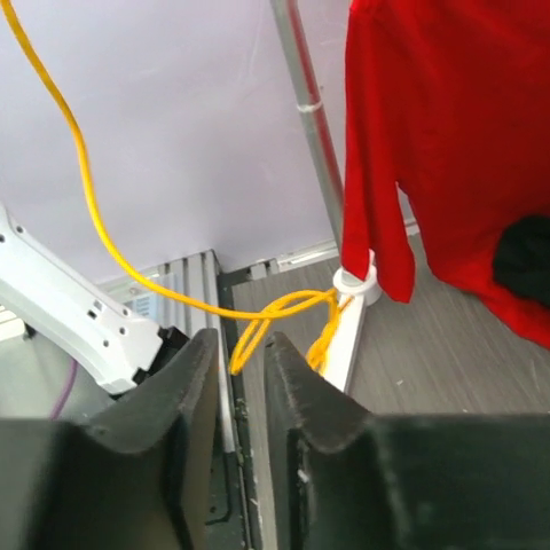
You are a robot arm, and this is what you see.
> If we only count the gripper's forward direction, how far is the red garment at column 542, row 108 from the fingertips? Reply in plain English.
The along-axis distance from the fingertips to the red garment at column 542, row 108 works out to 28.2 cm.
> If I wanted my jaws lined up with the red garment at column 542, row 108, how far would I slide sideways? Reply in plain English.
The lateral shift required before the jaws line up with the red garment at column 542, row 108 is 24.4 cm to the right.
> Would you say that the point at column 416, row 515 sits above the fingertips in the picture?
No.
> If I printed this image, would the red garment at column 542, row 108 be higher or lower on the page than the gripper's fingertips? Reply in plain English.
In the image, the red garment at column 542, row 108 appears higher than the gripper's fingertips.
